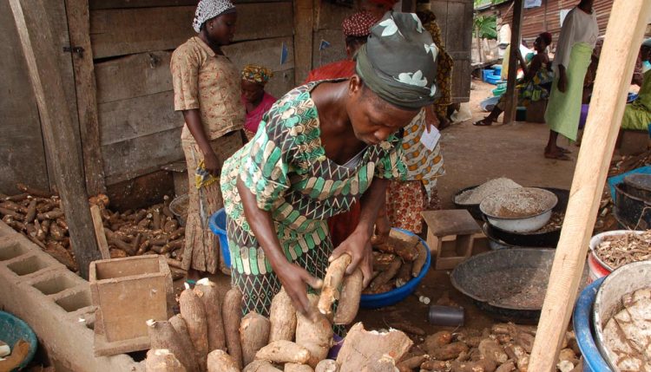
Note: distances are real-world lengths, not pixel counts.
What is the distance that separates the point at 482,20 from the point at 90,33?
14218mm

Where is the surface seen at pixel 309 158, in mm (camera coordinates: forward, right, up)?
(1775, -55, 96)

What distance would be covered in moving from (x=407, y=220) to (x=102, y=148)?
2.80 m

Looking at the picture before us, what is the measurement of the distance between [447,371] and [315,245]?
1.07 metres

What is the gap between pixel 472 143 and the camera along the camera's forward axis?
8227 mm

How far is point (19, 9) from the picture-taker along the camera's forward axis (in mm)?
2967

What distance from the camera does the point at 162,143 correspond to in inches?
203

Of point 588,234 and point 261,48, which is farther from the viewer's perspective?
point 261,48

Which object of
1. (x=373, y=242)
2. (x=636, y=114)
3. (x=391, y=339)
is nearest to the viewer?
(x=391, y=339)

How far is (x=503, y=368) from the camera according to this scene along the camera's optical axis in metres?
2.65

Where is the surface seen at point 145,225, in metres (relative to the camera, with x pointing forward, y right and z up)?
(4.82, -1.69, -0.37)

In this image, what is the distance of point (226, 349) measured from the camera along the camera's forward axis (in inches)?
65.2

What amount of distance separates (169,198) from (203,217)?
1548 mm

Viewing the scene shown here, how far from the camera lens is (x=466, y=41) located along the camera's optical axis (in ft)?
31.4

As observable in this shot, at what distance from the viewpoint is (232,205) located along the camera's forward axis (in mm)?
2133

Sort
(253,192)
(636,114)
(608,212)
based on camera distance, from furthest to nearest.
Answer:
1. (636,114)
2. (608,212)
3. (253,192)

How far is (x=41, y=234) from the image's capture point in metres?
4.15

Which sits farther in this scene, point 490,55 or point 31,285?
point 490,55

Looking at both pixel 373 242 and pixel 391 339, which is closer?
pixel 391 339

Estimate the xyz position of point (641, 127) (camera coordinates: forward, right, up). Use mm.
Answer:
(7102, 4362, 816)

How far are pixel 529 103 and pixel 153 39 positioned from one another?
23.8 ft

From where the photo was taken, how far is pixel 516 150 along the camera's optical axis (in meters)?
7.78

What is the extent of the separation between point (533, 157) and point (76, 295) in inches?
247
